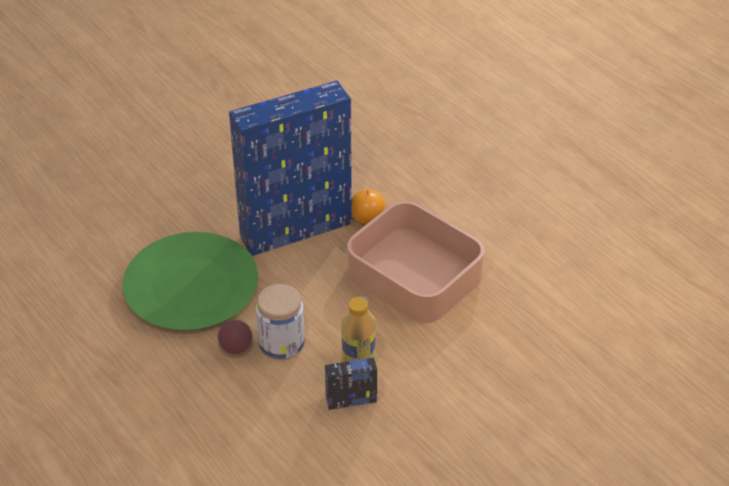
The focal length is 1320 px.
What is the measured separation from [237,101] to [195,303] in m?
0.551

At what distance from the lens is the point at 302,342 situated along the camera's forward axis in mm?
2166

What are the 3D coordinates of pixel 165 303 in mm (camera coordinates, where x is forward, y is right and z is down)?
(2245, -338, 102)

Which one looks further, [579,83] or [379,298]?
[579,83]

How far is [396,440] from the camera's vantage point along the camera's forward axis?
2.048m

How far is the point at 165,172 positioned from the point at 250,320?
16.23 inches

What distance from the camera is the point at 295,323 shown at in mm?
2113

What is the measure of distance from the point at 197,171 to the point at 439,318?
575mm

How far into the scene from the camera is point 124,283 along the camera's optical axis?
2257 millimetres

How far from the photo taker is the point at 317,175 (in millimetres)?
2267

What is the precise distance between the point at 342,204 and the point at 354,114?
0.325 metres

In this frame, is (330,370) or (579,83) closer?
(330,370)

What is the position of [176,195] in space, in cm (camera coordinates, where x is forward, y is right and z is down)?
(244.1, -34.7, -8.8)

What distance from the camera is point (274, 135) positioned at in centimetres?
216.4

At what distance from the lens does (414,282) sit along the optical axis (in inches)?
89.87

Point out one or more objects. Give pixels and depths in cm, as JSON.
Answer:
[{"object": "bottle", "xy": [358, 331], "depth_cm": 207.2}, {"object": "plate", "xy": [190, 280], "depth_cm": 228.3}]

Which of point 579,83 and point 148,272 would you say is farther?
point 579,83

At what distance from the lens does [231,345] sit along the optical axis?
2.133m
